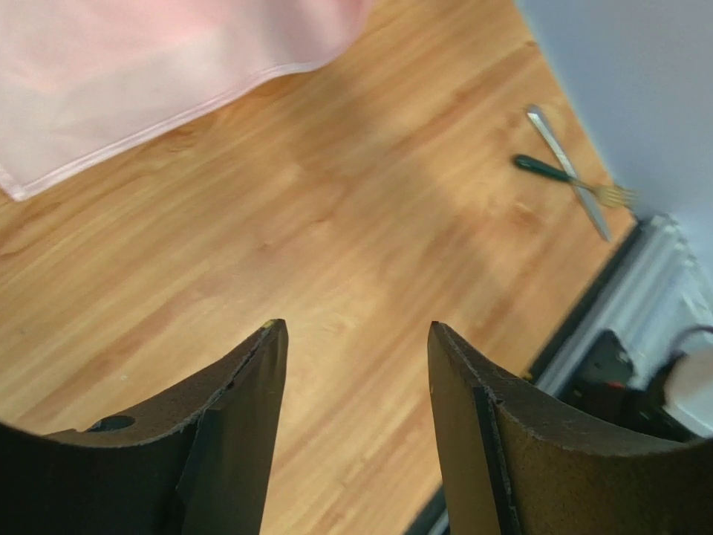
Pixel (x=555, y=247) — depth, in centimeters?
53.3 cm
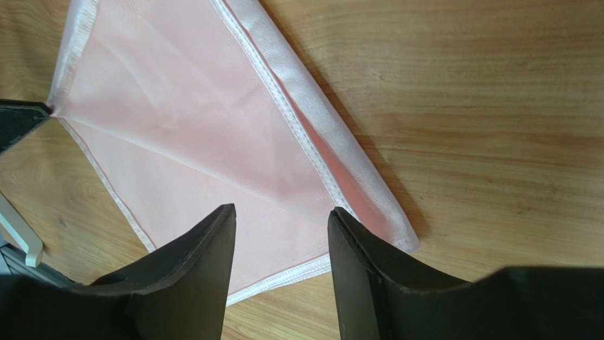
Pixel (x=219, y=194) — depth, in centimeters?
24.2 cm
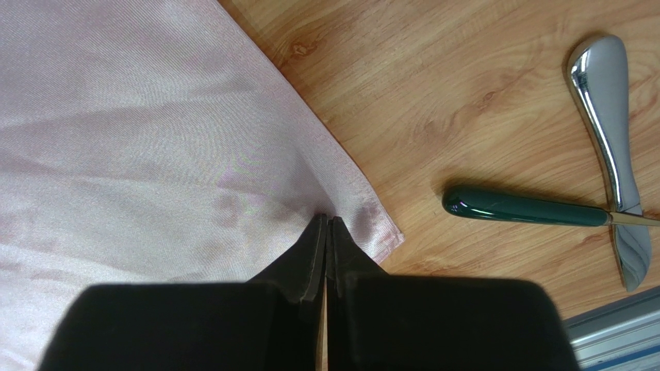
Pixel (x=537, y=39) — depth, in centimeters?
11.1 cm
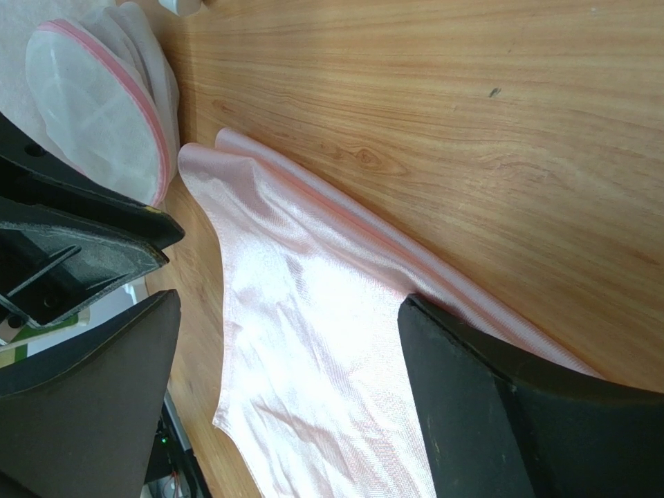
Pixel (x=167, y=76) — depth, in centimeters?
32.0 cm
